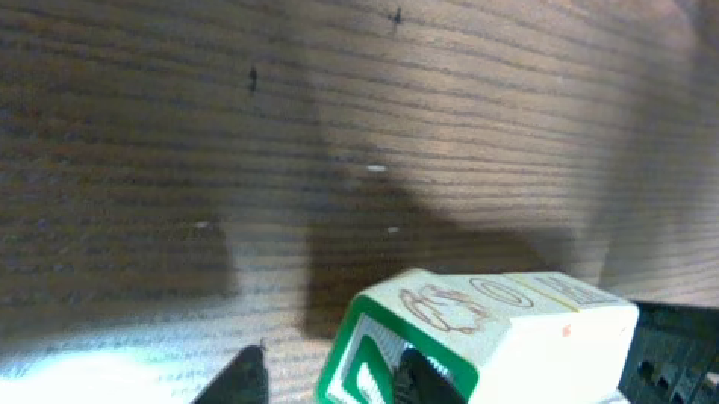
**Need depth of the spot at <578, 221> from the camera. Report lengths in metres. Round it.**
0.18 metres.

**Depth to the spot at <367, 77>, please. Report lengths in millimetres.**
115 millimetres.

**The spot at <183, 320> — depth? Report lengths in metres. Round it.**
0.10 metres.

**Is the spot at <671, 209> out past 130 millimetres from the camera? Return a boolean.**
True

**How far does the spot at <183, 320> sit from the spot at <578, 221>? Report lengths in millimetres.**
138 millimetres.

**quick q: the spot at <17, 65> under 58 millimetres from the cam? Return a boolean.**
False

